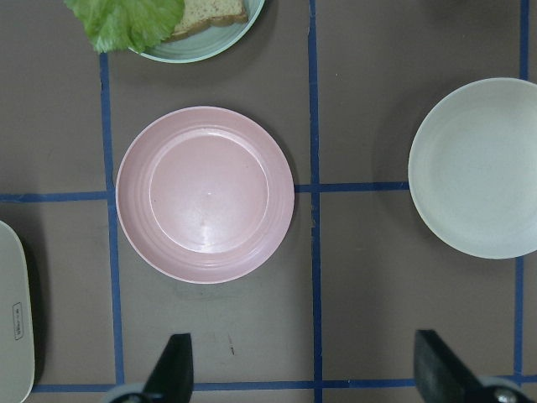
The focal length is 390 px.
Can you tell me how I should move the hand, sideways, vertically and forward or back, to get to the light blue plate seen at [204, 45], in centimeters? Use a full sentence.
In the tool frame, the light blue plate seen at [204, 45] is offset from the fingertips by 9.1 centimetres left, 20.4 centimetres up and 30.9 centimetres forward.
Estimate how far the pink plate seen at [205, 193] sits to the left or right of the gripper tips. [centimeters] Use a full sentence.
To be in line with the pink plate seen at [205, 193], the fingertips should slide 9.2 centimetres left.
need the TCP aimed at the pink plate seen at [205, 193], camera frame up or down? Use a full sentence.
For pointing at the pink plate seen at [205, 193], the required shift in the wrist image is up.
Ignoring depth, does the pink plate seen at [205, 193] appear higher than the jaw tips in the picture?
Yes.
